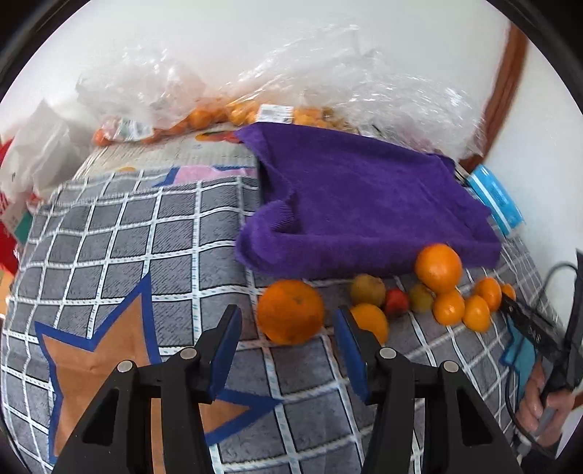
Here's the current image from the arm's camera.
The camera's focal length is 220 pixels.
**Find which of the surface at (240, 238) and the surface at (163, 334) lies farther from the camera.**
surface at (240, 238)

**Judging by depth only, is the surface at (295, 326) nearer to the viewer than the surface at (393, 305)? Return a boolean.**
True

**Guess how far the surface at (335, 131) is from the lens. Give it in cm.**
27.8

**Find the distance between the surface at (369, 255) and the camera. Give it in cm.**
15.9

**Distance of the surface at (427, 265) from the lens? Give it in cm.**
15.0

**Now find how far the surface at (393, 305) is from the surface at (369, 255). Give it in cm.**
4.2

**Any idea how far the surface at (335, 131) is from the surface at (295, 326)? Give it in cm.**
27.2

**Give an estimate of the distance between the surface at (163, 334) and the surface at (427, 265). Give it in cm.**
19.5

